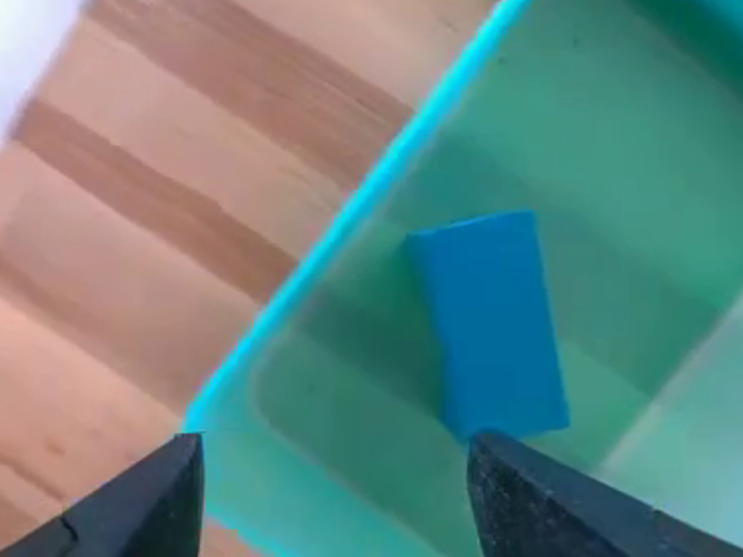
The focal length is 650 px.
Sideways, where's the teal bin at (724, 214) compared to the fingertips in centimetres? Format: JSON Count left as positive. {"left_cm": -13.0}
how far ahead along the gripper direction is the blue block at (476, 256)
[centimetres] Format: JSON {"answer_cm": 7.4}
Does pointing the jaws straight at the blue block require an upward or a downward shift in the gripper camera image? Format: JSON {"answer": "up"}
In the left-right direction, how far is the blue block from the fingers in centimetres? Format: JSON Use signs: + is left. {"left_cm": -4.2}
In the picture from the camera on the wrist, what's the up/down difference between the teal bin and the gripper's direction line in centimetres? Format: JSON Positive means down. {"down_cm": -2.4}
